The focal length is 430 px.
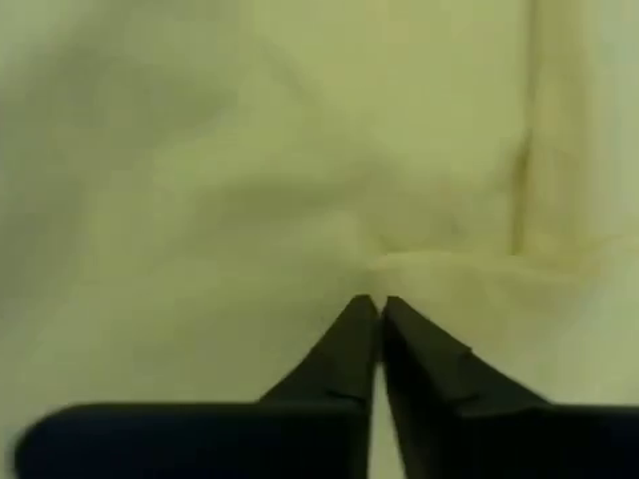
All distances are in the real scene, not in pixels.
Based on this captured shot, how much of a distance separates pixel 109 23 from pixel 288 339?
0.088m

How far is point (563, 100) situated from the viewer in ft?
0.399

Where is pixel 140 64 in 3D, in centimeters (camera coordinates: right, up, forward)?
(-4.2, 4.2, 10.5)

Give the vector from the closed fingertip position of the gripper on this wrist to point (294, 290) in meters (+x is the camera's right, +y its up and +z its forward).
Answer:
(-0.024, 0.007, 0.008)

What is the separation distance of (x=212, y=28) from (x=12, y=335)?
0.089 meters

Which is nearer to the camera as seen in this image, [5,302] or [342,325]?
[342,325]

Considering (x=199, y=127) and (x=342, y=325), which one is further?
(x=199, y=127)

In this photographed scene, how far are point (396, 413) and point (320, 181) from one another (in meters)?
0.059

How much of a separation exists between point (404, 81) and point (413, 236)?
1.66 inches

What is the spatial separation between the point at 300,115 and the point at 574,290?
0.098m

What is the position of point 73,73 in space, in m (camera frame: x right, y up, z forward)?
(-0.057, 0.038, 0.104)

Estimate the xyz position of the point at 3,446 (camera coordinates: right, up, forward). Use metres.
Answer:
(-0.078, -0.051, 0.110)

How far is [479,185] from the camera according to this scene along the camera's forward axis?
119 millimetres

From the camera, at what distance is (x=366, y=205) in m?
0.116

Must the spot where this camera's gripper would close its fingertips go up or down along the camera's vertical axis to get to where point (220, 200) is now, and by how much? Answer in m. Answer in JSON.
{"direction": "up", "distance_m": 0.030}

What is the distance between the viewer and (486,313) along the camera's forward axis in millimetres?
125

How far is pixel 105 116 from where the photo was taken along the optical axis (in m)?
0.106

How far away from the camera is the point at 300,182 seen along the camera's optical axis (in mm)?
113

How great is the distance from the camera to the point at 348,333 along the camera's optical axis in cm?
8.2

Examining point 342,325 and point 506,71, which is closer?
point 342,325

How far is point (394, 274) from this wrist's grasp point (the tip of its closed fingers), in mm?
15

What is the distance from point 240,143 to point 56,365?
7.2 centimetres

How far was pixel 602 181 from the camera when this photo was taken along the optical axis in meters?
0.124

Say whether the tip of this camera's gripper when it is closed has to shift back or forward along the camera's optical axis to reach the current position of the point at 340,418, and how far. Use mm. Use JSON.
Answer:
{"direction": "back", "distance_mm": 73}

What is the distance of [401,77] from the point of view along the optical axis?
11.6cm
